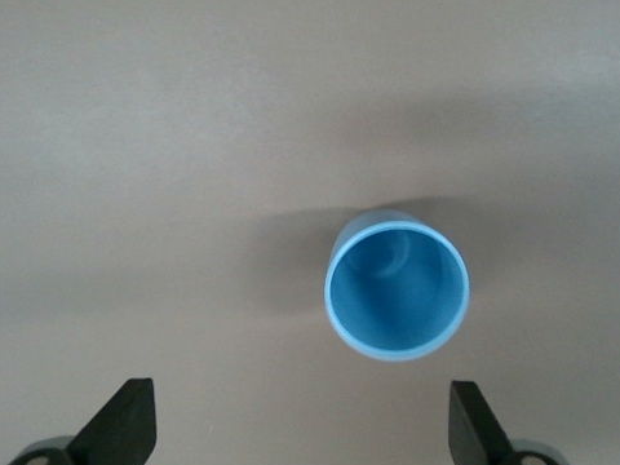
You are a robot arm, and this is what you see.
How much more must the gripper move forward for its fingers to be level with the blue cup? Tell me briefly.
19 cm in the pointing direction.

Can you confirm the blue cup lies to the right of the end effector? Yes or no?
yes

